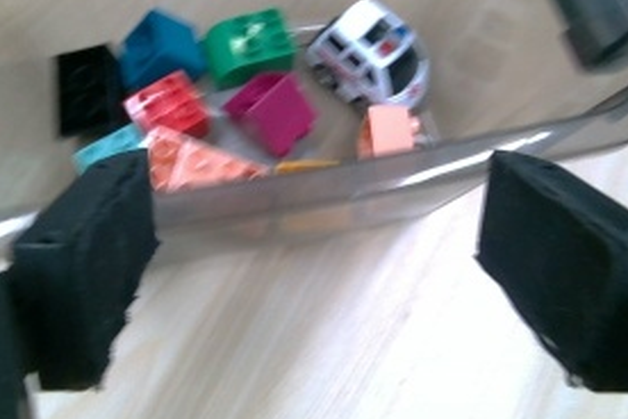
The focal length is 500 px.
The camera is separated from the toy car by 0.25 m.
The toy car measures 0.06 m across.
